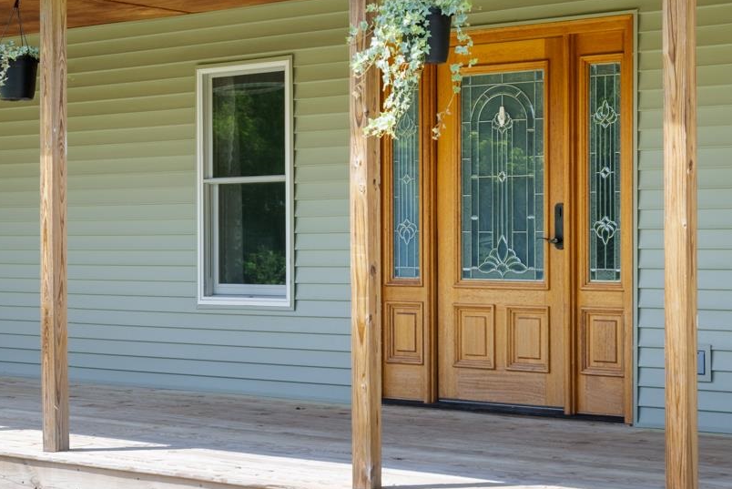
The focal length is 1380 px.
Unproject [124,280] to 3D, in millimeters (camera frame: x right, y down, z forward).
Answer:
(-1523, 230, 8751)

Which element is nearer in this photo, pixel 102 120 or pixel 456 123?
pixel 456 123

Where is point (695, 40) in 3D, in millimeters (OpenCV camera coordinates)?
(1033, -640, 4285)

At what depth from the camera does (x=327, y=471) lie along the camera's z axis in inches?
215

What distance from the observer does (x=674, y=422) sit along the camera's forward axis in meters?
4.26

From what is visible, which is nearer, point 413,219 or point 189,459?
point 189,459

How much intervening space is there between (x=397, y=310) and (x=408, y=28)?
2.83 m

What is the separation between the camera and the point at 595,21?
670cm

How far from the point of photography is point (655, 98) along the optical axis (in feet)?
21.3

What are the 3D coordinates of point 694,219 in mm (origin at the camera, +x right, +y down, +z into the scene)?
(1031, -80, 4289)

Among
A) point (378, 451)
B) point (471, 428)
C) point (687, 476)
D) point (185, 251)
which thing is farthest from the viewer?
point (185, 251)

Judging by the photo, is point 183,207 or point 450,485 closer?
point 450,485

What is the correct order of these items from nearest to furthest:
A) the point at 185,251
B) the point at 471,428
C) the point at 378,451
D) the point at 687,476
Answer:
the point at 687,476 < the point at 378,451 < the point at 471,428 < the point at 185,251

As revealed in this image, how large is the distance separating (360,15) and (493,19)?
219cm

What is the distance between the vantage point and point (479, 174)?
721 cm

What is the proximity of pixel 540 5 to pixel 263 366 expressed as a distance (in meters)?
2.67

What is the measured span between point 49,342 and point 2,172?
371 cm

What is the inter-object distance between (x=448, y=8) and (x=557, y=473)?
181cm

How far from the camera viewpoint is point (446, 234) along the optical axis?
24.0ft

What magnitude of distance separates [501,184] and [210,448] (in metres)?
2.12

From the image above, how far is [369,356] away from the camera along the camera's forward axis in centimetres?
505

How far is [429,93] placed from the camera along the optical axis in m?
7.40

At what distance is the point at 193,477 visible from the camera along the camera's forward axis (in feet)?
17.7
